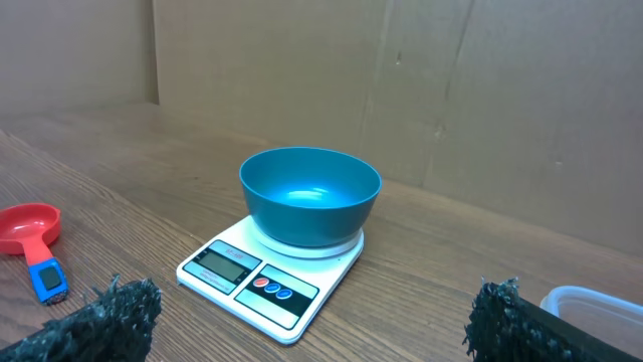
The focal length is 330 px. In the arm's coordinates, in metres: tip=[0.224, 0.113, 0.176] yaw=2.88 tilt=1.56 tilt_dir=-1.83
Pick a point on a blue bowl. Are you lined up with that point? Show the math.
Blue bowl: at (311, 186)
Spot straight below the gripper: below the image
Offset right in the image ≈ 0.002 m
Offset up in the image ≈ 0.346 m
Image right, in the arm's axes = (cos(yaw), sin(yaw)) = (cos(2.88), sin(2.88)) = (-0.966, 0.259)
Image up, in the arm's axes = (-sin(yaw), cos(yaw)) = (-0.259, -0.966)
Move = offset right · image right + offset up · image up = 0.002 · (-0.966, 0.259) + 0.346 · (-0.259, -0.966) = (-0.092, -0.334) m
Target = tip + move = (0.224, 0.113) + (-0.092, -0.334) = (0.132, -0.221) m
Distance to move = √((-0.092)² + (-0.334)²) = 0.346 m
Lined up (within 0.02 m)? 0.346 ≥ 0.02, so no
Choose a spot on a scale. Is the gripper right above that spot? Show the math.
Scale: at (268, 280)
Spot straight below the gripper: below the image
Offset right in the image ≈ -0.035 m
Offset up in the image ≈ 0.189 m
Image right, in the arm's axes = (cos(yaw), sin(yaw)) = (cos(2.88), sin(2.88)) = (-0.966, 0.259)
Image up, in the arm's axes = (-sin(yaw), cos(yaw)) = (-0.259, -0.966)
Move = offset right · image right + offset up · image up = -0.035 · (-0.966, 0.259) + 0.189 · (-0.259, -0.966) = (-0.015, -0.192) m
Target = tip + move = (0.224, 0.113) + (-0.015, -0.192) = (0.209, -0.079) m
Distance to move = √((-0.015)² + (-0.192)²) = 0.193 m
Lined up (within 0.02 m)? 0.193 ≥ 0.02, so no
